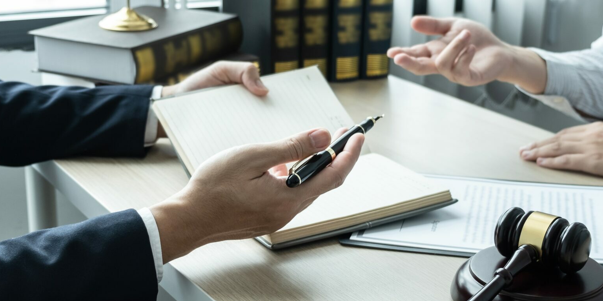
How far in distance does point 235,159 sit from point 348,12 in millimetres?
786

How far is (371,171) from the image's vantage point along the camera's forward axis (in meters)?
1.00

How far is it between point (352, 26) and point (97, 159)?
62 cm

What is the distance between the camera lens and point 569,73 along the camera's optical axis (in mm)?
1351

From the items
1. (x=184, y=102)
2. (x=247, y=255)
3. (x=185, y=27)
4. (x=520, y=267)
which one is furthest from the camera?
(x=185, y=27)

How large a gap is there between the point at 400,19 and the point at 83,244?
122cm

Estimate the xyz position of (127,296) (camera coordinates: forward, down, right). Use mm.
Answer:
(733, 140, -165)

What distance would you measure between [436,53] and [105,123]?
21.4 inches

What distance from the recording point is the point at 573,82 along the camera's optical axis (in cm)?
135

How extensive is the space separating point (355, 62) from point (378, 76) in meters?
0.07

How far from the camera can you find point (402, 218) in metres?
0.91

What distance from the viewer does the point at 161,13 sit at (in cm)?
146

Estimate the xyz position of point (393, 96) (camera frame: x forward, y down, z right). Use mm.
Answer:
(1470, -105, 178)

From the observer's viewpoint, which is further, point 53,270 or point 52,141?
point 52,141

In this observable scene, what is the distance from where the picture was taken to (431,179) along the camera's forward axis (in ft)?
3.23

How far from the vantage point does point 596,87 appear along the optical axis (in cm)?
137

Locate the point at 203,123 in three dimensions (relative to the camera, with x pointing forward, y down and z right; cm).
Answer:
(103, -4, -13)

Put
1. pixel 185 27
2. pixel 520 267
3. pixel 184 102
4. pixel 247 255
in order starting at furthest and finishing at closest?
pixel 185 27 → pixel 184 102 → pixel 247 255 → pixel 520 267

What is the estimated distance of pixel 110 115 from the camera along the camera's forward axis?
111 centimetres

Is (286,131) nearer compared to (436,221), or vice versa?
(436,221)

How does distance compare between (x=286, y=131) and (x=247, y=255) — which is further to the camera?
(x=286, y=131)

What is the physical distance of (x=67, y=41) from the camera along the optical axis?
1.27 m

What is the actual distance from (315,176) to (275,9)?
0.72m
